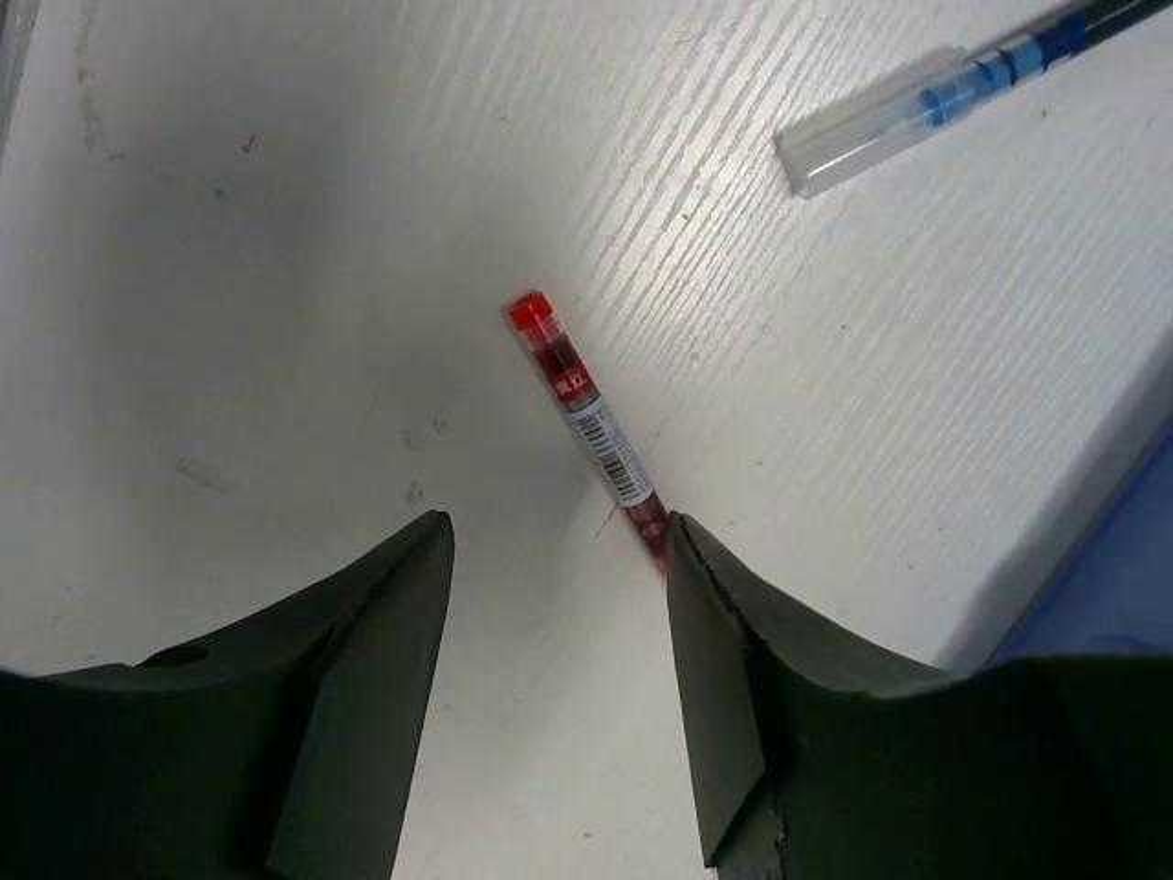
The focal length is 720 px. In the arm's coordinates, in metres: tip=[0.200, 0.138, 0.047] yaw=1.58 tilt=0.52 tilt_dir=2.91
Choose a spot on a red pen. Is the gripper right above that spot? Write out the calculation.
Red pen: pixel (591, 433)
Where the gripper would land: (542, 455)
Error right in the picture ≈ 0.012 m
Error up in the picture ≈ 0.008 m
Picture right, in the arm's axes = (cos(yaw), sin(yaw)) = (cos(1.58), sin(1.58)) = (-0.009, 1.000)
Picture up, in the arm's axes = (-sin(yaw), cos(yaw)) = (-1.000, -0.009)
Move = error right · picture right + error up · picture up = 0.012 · (-0.009, 1.000) + 0.008 · (-1.000, -0.009) = (-0.008, 0.012) m
New position = tip + move = (0.200, 0.138) + (-0.008, 0.012) = (0.192, 0.150) m
Length of the move = √((-0.008)² + 0.012²) = 0.014 m
Lined up (within 0.02 m)? 0.014 < 0.02, so yes
